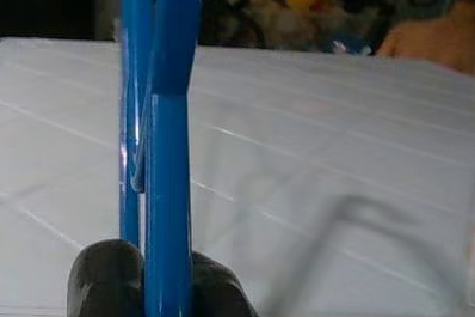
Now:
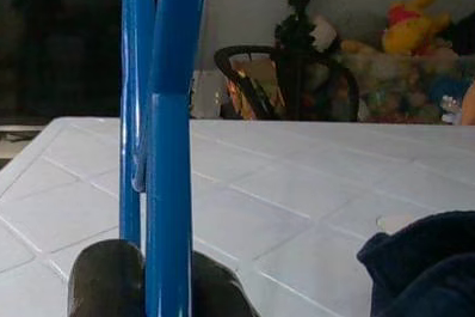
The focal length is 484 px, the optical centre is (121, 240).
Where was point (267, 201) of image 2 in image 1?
[204, 99]
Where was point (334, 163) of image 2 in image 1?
[252, 78]
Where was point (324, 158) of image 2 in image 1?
[244, 75]
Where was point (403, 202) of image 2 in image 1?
[306, 102]
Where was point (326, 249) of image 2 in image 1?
[252, 126]
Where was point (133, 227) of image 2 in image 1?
on the gripper
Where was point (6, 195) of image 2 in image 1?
out of view
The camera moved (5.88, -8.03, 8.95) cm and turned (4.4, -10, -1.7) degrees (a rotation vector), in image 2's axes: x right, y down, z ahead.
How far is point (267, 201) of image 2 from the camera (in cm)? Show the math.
Match in image 1: (204, 99)
Lens distortion: small
Without the rotation = (204, 99) rotated by (-4.4, 10, 1.7) degrees = (296, 137)
Disparity in y = 137 - 201 = -64 px
Pixels from centre = 137 - 240 = -103 px
Depth = (focal length · move down - pixels from centre · move ahead) / disparity = (484 · (-8.03) - (-103) · 8.95) / (-64) = (-3886.52 - (-921.85)) / (-64) = -2964.67 / (-64) = 46.3 cm
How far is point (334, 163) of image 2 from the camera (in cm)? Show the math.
Match in image 1: (252, 78)
Lens distortion: small
Without the rotation = (252, 78) rotated by (-4.4, 10, 1.7) degrees = (348, 115)
Disparity in y = 115 - 163 = -48 px
Pixels from centre = 115 - 240 = -125 px
Depth = (focal length · move down - pixels from centre · move ahead) / disparity = (484 · (-8.03) - (-125) · 8.95) / (-48) = (-3886.52 - (-1118.75)) / (-48) = -2767.77 / (-48) = 57.7 cm
